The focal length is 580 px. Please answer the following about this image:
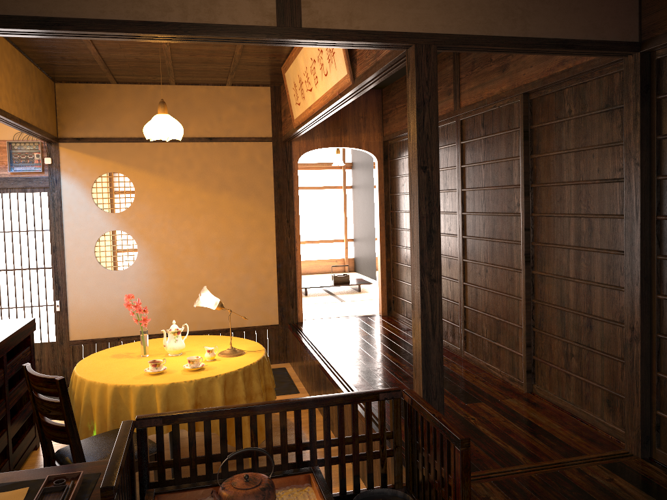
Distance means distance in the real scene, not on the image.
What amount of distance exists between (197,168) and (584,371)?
4246mm

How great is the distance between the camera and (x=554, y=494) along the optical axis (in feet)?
8.40

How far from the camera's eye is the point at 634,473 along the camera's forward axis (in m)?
2.73

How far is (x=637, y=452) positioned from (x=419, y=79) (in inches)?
84.7

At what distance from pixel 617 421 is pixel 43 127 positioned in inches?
200

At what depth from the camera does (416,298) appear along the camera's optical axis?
2.61 m

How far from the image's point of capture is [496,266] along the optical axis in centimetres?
422

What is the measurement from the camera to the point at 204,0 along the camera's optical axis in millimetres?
2302

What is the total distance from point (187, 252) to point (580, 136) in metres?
4.13

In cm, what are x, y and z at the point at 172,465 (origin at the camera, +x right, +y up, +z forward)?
(-65, -93, 232)

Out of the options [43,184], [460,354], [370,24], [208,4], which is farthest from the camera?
[43,184]

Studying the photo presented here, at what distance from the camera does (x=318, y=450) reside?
13.5 feet

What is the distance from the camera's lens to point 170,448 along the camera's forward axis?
3.66 meters

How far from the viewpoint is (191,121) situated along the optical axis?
19.9 feet

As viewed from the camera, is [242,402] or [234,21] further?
[242,402]

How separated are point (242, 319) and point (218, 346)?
189 cm

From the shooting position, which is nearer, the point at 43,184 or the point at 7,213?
the point at 43,184

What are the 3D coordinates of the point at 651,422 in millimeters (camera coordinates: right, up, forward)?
(1584, -946, 2880)

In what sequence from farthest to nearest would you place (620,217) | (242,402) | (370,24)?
1. (242,402)
2. (620,217)
3. (370,24)

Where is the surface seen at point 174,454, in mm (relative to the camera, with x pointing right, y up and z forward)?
(-638, -888, 2314)

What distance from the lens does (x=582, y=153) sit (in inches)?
131

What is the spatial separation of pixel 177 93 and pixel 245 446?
3.79 m

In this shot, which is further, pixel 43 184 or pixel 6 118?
pixel 43 184
